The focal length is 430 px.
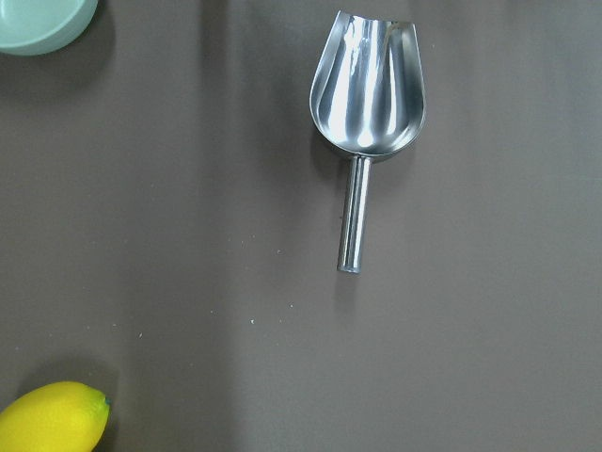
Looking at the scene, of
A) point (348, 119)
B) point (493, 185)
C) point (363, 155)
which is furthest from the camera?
point (493, 185)

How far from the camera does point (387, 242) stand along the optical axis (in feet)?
1.289

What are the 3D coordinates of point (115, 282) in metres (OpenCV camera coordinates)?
(-0.164, 0.051, 0.381)

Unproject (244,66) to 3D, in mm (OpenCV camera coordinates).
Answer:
(-53, -145, 400)

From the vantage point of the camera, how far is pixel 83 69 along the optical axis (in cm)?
39.4

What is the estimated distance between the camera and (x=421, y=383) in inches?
15.16

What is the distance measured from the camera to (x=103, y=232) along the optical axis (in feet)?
1.260

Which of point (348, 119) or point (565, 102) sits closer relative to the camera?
point (348, 119)

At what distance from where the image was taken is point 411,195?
39.7 centimetres

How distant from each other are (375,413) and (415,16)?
365 millimetres

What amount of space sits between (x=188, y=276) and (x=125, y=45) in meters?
0.218

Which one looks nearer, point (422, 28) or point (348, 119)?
point (348, 119)

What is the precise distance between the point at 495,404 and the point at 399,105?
0.907 feet

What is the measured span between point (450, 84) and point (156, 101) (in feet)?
0.888

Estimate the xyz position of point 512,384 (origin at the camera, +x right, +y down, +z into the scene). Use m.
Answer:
(0.188, 0.143, 0.388)

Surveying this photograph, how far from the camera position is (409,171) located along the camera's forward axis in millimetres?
398

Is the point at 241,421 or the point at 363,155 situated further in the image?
the point at 241,421

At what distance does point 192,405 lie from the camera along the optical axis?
0.377 metres

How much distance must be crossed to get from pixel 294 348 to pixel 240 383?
5.6 cm

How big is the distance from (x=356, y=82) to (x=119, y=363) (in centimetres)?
32.0

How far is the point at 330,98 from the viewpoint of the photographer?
1.215 feet

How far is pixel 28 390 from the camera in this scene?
37.2cm

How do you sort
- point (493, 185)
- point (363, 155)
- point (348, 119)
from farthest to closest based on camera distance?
point (493, 185)
point (348, 119)
point (363, 155)
